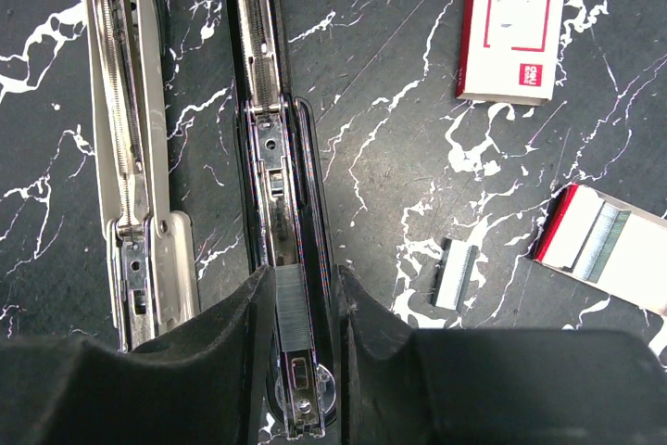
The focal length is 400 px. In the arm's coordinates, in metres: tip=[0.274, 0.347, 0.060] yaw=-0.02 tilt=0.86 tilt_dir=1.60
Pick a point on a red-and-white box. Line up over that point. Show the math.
Red-and-white box: pixel (510, 27)
Going straight down, the gripper lands at: (305, 269)
Error right in the image: about 0.089 m
Error up in the image: about 0.103 m
Image right, in the arm's axes = (cos(yaw), sin(yaw)) = (cos(-0.02), sin(-0.02)) = (1.000, -0.020)
Image up, in the arm's axes = (-sin(yaw), cos(yaw)) = (0.020, 1.000)
Move = error right * image right + error up * image up = 0.089 * (1.000, -0.020) + 0.103 * (0.020, 1.000) = (0.091, 0.101) m
New position = tip + move = (0.274, 0.347) + (0.091, 0.101) = (0.365, 0.448) m
Length of the move = sqrt(0.091^2 + 0.101^2) = 0.136 m
Lined up before the move (within 0.02 m)? 0.136 >= 0.02, so no
